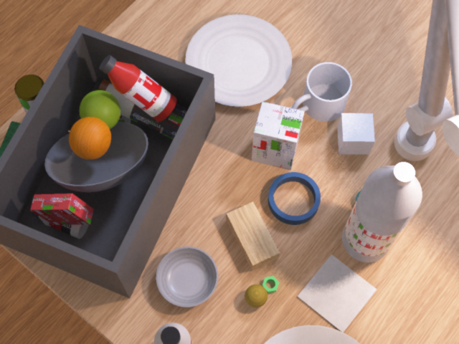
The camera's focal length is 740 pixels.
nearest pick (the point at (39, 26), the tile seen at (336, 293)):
the tile seen at (336, 293)
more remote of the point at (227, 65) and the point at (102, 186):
the point at (227, 65)
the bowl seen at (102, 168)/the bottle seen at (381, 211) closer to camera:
the bottle
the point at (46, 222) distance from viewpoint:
4 ft
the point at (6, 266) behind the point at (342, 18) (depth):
2 ft
